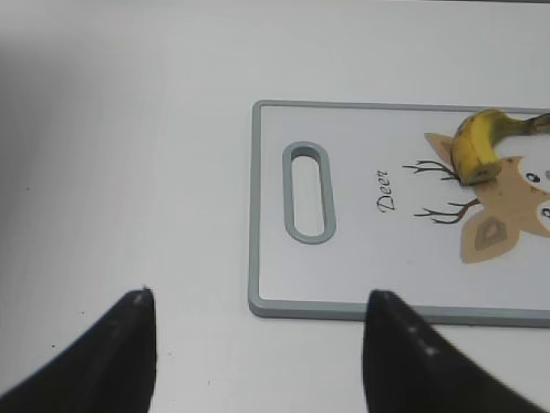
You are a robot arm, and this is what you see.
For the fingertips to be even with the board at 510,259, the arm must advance 26.8 cm.
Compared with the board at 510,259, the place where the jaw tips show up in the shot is lower.
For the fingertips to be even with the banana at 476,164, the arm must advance 31.9 cm.
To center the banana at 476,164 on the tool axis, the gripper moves 17.8 cm right and 6.5 cm down.
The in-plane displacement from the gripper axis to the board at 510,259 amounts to 19.3 cm right and 12.4 cm down.
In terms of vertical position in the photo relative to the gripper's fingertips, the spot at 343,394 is further down.
